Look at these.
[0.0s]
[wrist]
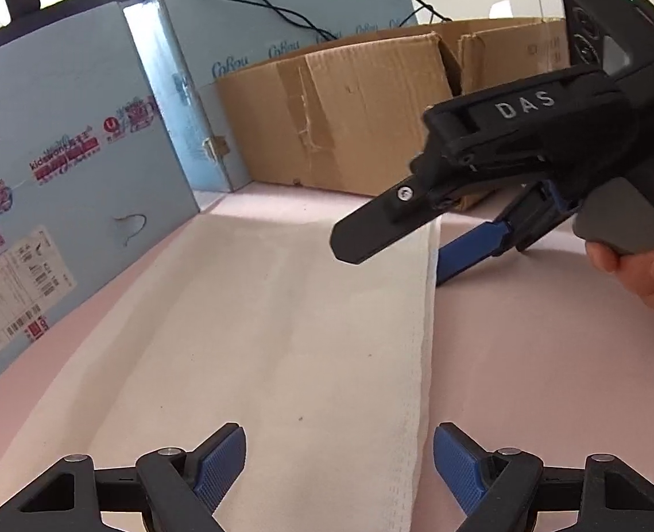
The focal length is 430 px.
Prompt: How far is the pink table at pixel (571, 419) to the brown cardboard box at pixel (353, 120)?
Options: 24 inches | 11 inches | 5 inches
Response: 11 inches

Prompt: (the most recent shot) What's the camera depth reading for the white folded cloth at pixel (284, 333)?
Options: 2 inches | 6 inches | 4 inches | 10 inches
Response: 10 inches

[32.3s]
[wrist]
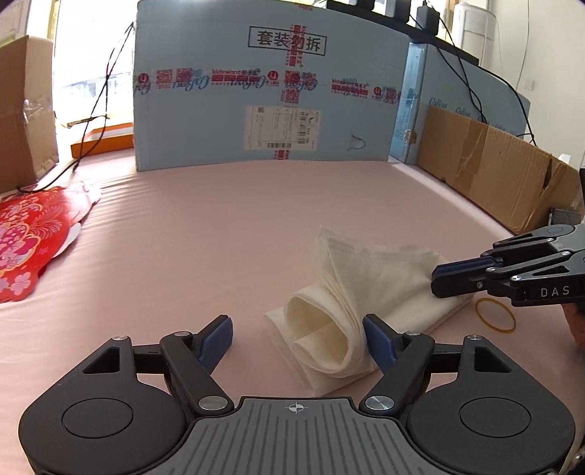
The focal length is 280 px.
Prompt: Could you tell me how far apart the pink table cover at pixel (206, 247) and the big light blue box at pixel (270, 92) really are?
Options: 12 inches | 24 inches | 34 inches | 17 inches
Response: 12 inches

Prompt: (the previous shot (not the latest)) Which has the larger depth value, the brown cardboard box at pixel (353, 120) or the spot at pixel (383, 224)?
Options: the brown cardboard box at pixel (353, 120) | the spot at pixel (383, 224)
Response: the brown cardboard box at pixel (353, 120)

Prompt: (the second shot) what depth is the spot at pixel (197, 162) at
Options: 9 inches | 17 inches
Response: 17 inches

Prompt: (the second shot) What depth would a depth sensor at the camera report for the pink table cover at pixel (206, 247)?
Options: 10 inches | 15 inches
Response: 10 inches

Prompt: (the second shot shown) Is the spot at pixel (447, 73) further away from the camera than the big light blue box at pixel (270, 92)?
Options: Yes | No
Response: Yes

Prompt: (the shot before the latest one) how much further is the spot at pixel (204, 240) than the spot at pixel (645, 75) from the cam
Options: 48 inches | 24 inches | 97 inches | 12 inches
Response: 12 inches

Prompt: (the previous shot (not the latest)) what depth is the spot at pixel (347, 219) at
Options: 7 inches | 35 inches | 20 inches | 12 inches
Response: 7 inches

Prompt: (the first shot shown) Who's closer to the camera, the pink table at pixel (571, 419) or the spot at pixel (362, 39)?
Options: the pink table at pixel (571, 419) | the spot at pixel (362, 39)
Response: the pink table at pixel (571, 419)

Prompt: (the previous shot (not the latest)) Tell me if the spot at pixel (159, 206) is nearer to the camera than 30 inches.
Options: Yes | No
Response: Yes

